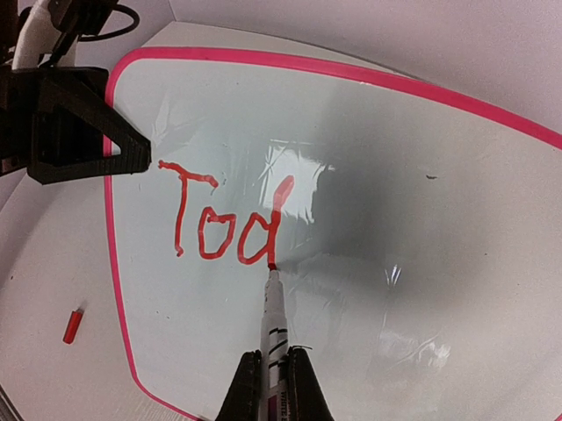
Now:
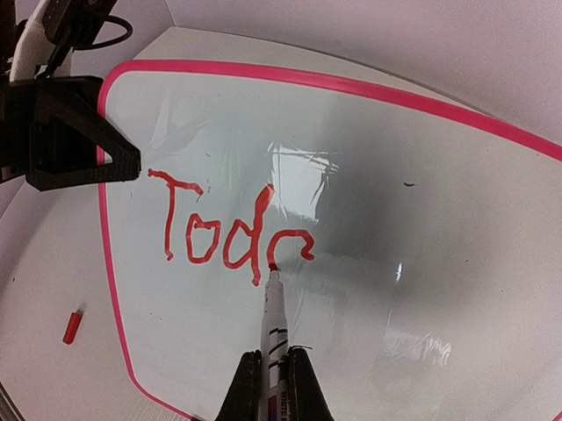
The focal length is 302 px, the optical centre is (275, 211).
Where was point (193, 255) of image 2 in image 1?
[205, 251]
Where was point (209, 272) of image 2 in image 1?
[221, 268]
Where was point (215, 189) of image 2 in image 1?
[231, 181]
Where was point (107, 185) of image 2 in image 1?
[113, 178]
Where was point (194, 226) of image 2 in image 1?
[207, 220]
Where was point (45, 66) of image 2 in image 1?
[49, 55]
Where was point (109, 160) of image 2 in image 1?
[117, 151]
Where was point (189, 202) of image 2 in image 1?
[202, 195]
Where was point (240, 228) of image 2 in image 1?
[256, 222]
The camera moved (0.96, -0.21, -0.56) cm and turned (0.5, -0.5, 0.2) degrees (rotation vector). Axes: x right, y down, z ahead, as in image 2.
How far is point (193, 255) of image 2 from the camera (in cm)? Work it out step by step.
Same point in image 1: (205, 251)
Lens distortion: small
Corrected for the turn = (205, 251) rotated by (-0.5, 0.5, -0.2) degrees = (208, 254)
Shift in x = 208 - 193 = 15 px
Pixels from centre = 208 - 275 = -67 px
Depth = (focal length * move right - pixels from centre * move ahead) / shift = (302 * 0.96 - (-67) * (-0.56)) / 15 = (289.92 - 37.52) / 15 = 252.4 / 15 = 16.8 cm
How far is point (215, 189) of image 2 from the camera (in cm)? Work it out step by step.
Same point in image 1: (231, 181)
Lens distortion: small
Corrected for the turn = (231, 181) rotated by (-0.5, 0.5, -0.2) degrees = (234, 184)
Shift in x = 234 - 215 = 19 px
Pixels from centre = 234 - 275 = -41 px
Depth = (focal length * move right - pixels from centre * move ahead) / shift = (302 * 0.96 - (-41) * (-0.56)) / 19 = (289.92 - 22.96) / 19 = 266.96 / 19 = 14.1 cm
